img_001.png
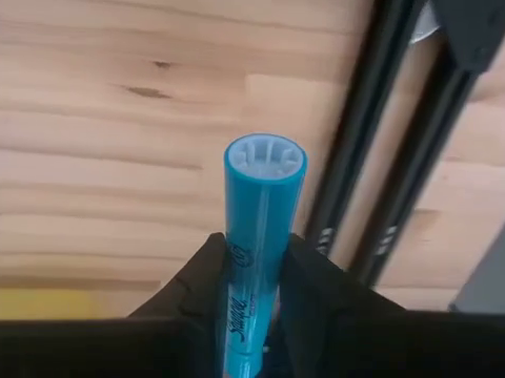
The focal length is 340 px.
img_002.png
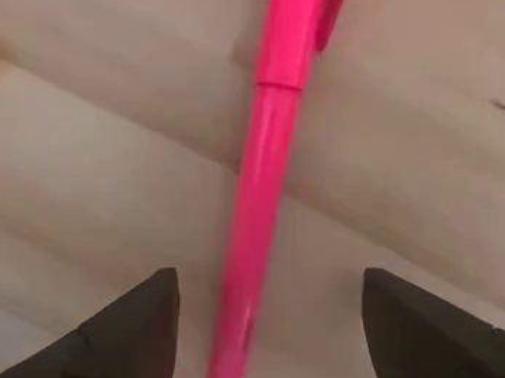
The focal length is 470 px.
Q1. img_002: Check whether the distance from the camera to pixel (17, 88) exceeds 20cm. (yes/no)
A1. no

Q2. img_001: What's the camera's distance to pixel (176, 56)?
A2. Depth: 20.6cm.

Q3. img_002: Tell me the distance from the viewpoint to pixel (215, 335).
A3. Around 11.2cm.

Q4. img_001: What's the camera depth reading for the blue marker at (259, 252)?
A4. Close to 8.9cm.

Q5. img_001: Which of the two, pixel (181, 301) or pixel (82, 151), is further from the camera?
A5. I think pixel (82, 151).

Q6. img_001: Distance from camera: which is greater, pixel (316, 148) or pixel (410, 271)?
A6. Pixel (410, 271) is further.

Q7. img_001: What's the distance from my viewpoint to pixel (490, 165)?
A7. About 29.6cm.

